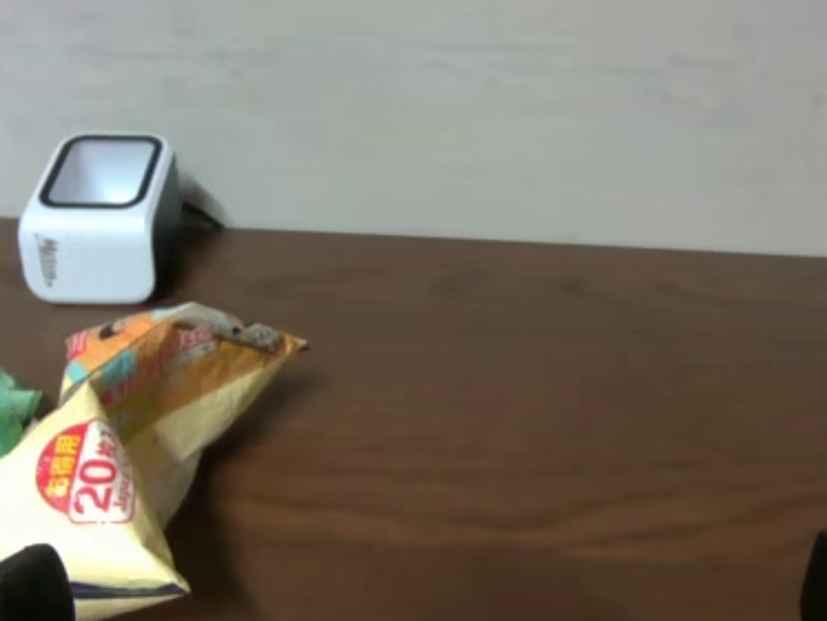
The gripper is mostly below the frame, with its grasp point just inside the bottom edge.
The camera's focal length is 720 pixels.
Input: Tool tip moves 10 centimeters along its heading. Still short of the yellow snack bag near (171, 369) afterwards? (yes/no)
Output: Yes
Input: Left of the end effector or right of it, where's the yellow snack bag near (171, 369)?
Output: left
